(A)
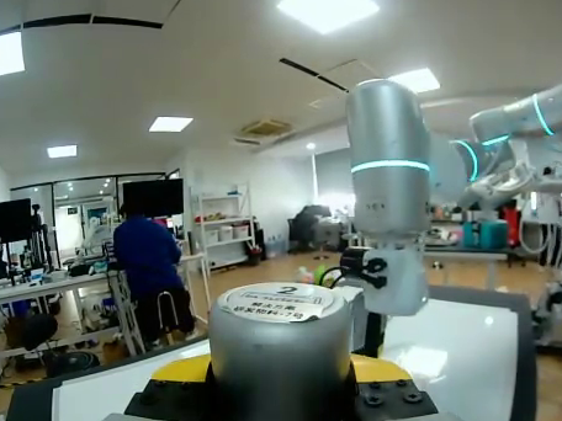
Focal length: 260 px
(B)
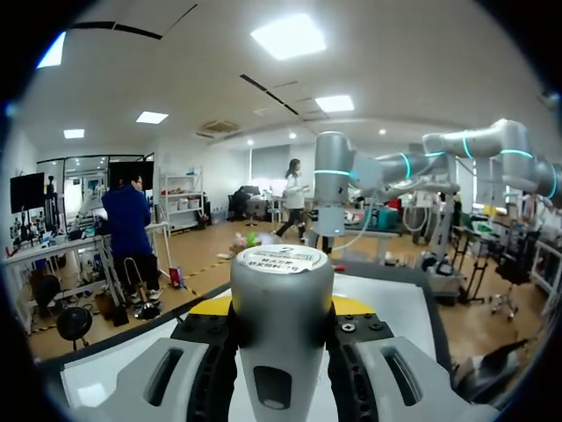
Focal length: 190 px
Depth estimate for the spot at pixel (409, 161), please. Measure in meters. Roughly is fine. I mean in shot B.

0.5 metres

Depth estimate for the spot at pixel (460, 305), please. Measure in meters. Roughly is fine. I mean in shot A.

0.5 metres

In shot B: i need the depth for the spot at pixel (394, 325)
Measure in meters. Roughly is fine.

0.3 metres

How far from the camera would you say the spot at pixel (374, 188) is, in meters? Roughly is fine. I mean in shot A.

0.3 metres

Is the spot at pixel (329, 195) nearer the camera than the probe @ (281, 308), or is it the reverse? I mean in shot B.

the probe @ (281, 308)

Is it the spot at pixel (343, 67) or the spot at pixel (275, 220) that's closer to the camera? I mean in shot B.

the spot at pixel (343, 67)

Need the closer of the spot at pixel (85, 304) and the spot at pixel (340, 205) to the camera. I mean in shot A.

the spot at pixel (85, 304)

